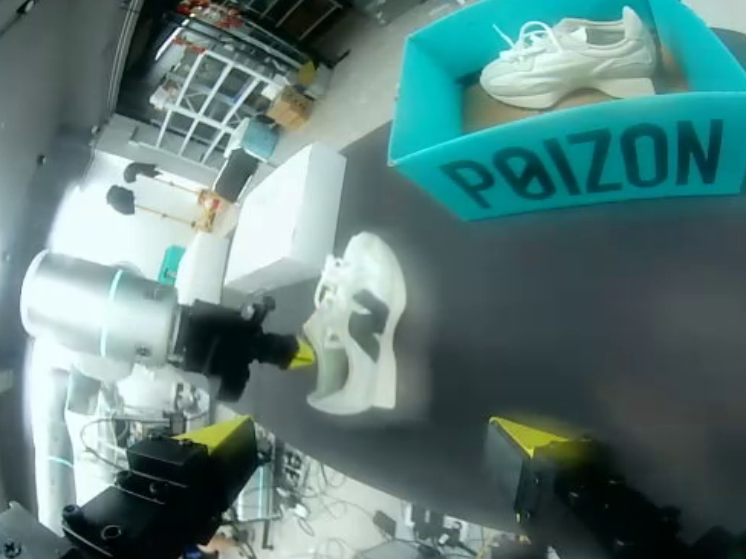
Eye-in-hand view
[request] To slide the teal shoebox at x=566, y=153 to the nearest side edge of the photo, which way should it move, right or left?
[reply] right
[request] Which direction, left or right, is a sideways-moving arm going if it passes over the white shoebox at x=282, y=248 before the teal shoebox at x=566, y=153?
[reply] right
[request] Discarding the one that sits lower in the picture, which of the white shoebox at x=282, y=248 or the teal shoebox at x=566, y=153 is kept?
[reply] the teal shoebox
